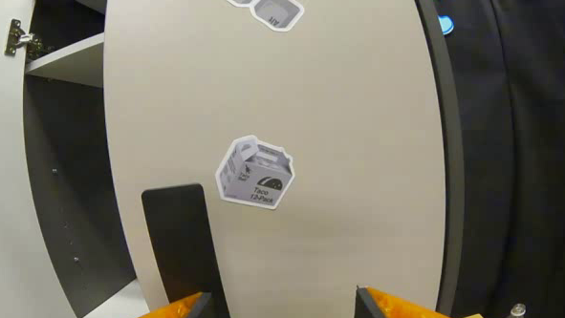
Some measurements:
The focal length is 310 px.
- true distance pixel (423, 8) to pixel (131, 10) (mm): 266
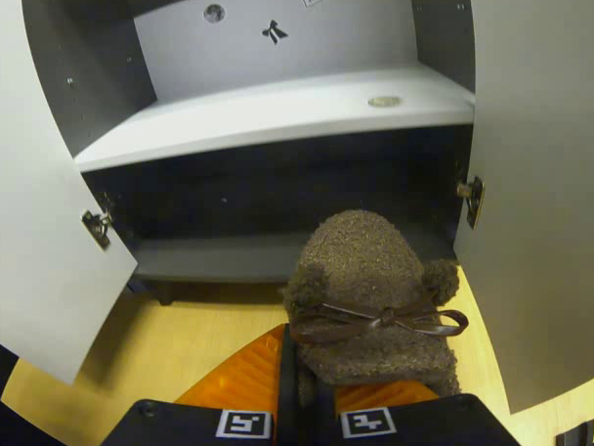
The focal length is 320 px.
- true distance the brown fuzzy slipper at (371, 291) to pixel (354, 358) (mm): 44
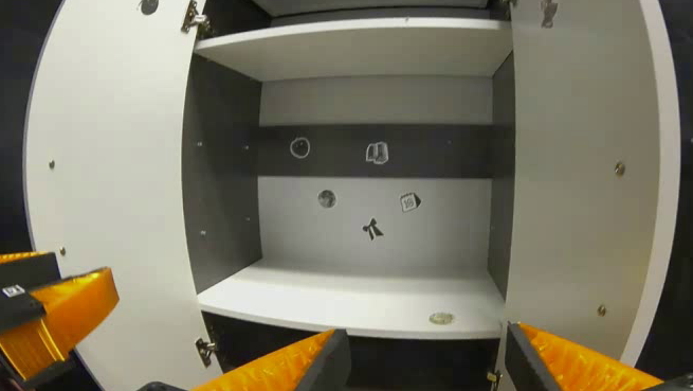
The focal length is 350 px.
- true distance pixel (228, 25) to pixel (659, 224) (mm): 658
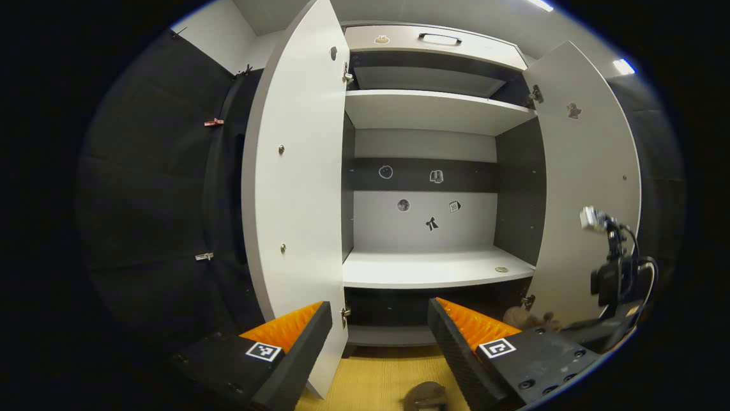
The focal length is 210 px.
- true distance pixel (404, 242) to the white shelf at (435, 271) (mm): 226
